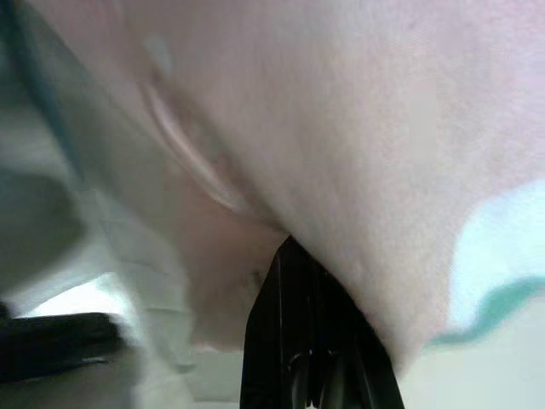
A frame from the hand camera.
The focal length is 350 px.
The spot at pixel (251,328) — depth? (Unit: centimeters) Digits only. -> 7.1
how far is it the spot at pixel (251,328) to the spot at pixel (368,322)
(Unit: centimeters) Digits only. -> 2.4
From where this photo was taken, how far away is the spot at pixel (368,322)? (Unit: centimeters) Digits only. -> 6.7
